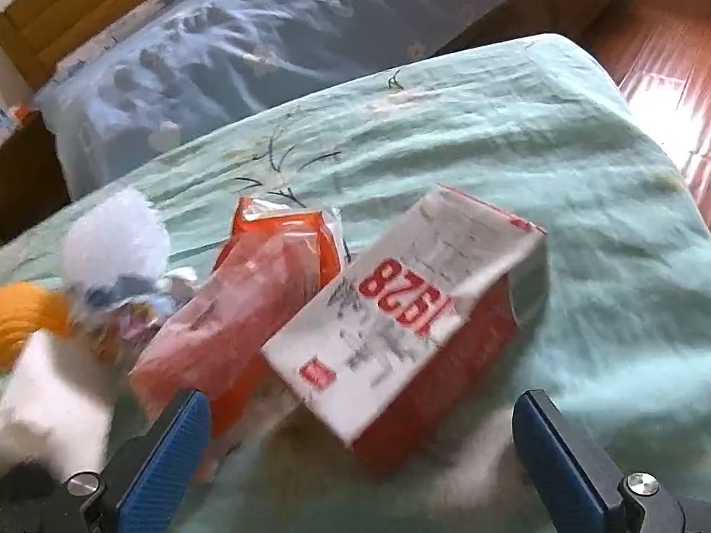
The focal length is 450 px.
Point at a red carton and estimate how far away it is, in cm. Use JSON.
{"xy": [394, 339], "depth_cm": 12.2}
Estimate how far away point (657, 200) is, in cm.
14.4
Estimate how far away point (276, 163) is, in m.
0.269
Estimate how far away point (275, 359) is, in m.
0.130
